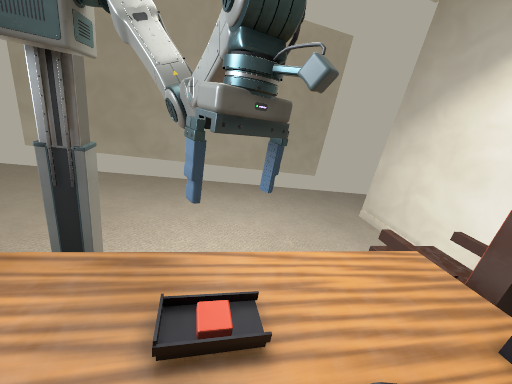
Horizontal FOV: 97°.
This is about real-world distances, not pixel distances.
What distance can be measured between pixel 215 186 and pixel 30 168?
226.4 centimetres

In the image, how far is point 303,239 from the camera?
91.81 inches

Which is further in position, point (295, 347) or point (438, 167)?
point (438, 167)

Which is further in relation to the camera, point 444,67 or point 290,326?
point 444,67

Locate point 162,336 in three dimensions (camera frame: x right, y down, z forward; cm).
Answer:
(-15.4, 23.8, 37.1)

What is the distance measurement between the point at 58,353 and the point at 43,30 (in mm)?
720

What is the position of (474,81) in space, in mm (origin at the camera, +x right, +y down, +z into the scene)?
(2003, -1013, 2064)

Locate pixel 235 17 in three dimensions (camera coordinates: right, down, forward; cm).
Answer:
(-2.0, -17.0, 21.9)

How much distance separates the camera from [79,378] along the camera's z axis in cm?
31.3

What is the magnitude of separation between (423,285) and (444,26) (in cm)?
301.9

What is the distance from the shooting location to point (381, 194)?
296.6 cm

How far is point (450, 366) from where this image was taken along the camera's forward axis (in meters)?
0.428

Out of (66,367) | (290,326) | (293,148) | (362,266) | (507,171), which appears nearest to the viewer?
(66,367)

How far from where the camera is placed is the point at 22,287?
1.395 feet

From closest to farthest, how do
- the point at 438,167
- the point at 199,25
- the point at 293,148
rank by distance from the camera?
the point at 438,167 → the point at 199,25 → the point at 293,148

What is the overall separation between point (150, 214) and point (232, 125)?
2.293 metres

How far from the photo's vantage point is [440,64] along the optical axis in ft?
7.760

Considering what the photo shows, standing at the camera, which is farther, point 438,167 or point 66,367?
point 438,167

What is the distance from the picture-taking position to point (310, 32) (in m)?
3.928

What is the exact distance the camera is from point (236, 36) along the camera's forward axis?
0.225 m

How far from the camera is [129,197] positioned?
252.5cm

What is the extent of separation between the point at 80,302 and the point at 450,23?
3.549 metres

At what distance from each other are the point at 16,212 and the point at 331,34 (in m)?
4.979
